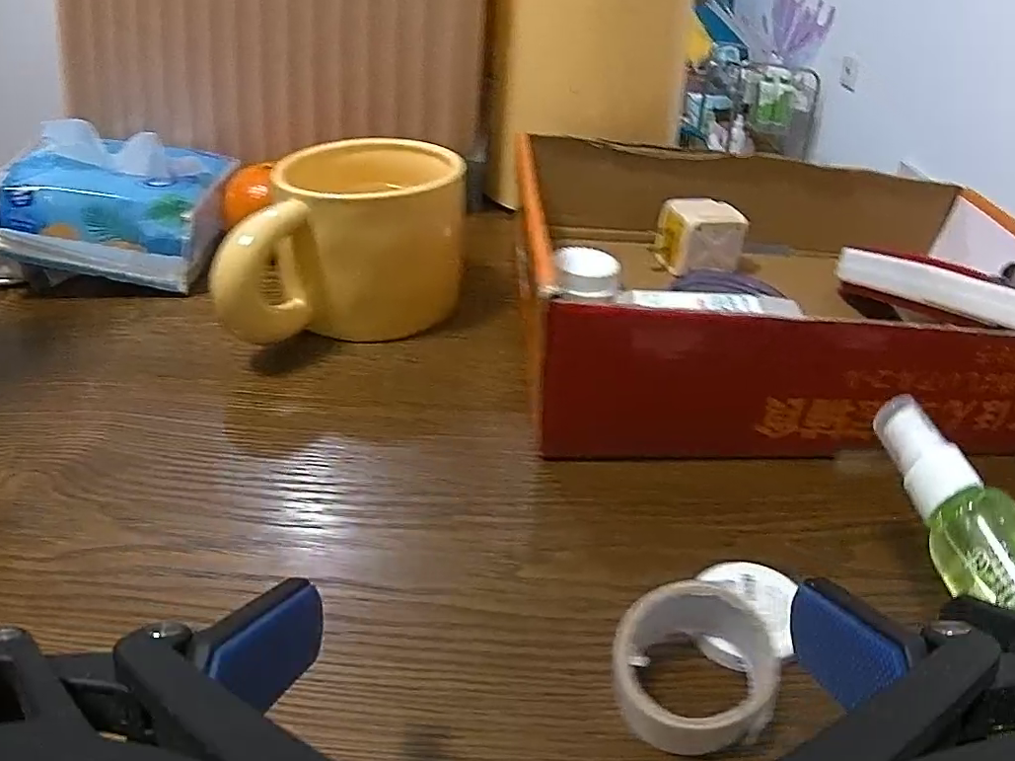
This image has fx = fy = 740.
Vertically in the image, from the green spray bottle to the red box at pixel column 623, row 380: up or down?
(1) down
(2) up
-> (2) up
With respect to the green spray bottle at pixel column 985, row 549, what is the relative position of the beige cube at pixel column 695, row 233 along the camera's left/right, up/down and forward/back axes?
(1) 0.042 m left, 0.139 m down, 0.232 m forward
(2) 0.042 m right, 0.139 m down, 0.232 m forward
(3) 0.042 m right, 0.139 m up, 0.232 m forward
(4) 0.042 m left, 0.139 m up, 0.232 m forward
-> (4) 0.042 m left, 0.139 m up, 0.232 m forward
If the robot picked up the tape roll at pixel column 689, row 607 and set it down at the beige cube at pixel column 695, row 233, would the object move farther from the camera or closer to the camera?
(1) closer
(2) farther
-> (2) farther
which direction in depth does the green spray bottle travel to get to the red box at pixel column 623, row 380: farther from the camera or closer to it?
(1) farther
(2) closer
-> (1) farther
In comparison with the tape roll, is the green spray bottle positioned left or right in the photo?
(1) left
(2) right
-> (2) right
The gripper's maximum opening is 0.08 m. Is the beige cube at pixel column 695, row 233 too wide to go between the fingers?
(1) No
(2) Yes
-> (1) No
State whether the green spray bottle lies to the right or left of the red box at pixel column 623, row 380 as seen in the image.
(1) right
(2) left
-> (1) right
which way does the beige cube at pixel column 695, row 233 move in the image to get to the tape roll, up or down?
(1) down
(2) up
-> (1) down
